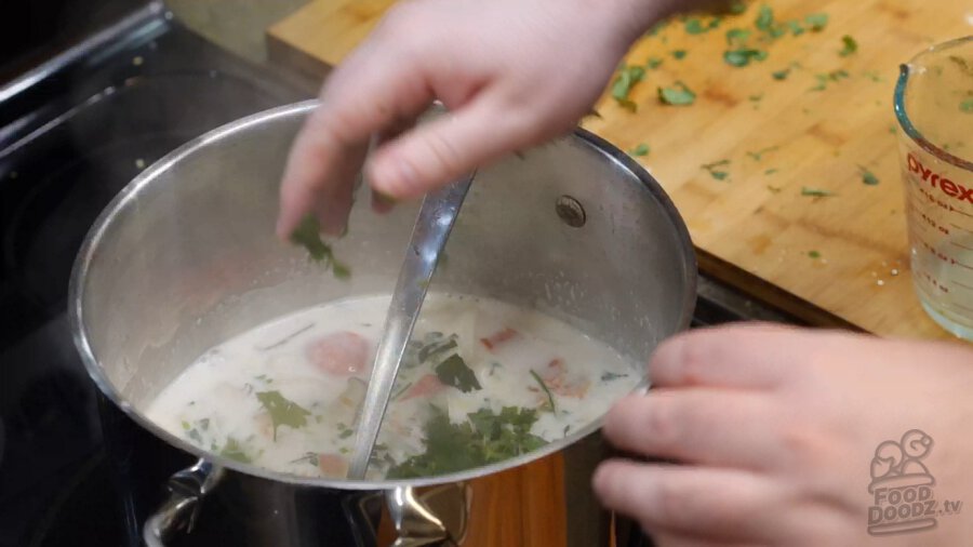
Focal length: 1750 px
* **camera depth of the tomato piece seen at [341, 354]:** 80.9 centimeters
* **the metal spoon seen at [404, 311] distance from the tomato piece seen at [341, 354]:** 8.1 centimeters
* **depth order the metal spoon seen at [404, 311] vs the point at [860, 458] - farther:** The metal spoon seen at [404, 311]
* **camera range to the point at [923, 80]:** 80.8 centimeters
